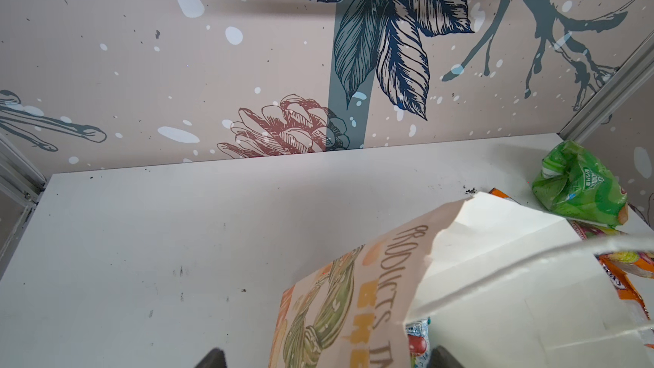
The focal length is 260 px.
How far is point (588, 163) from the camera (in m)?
0.452
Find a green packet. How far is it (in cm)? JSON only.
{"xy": [575, 186], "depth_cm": 43.0}
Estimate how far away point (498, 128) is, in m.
0.633
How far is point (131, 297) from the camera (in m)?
0.358
